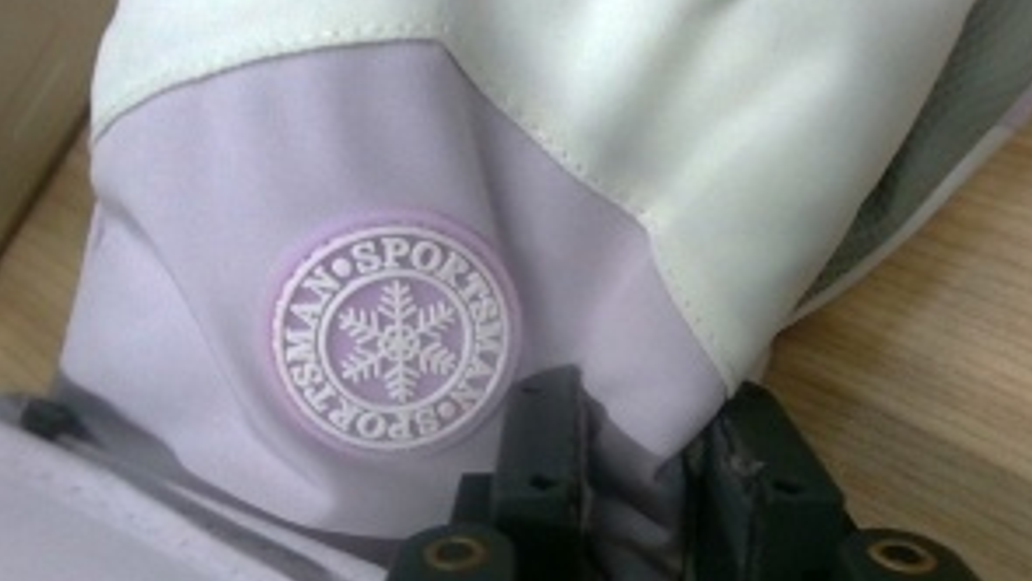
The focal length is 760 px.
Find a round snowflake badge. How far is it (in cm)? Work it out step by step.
Position in the image: (393, 323)
Edges: (274, 353), (513, 319)
Apparent size = √((513 − 274)² + (353 − 319)²) = 241 px
Actual size ≈ 2.7 cm
Distance = focal length × actual size / apparent size = 760 × 2.7 / 241 = 8.5 cm
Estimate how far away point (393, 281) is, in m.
0.08
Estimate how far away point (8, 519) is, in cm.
8.6
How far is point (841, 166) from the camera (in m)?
0.09
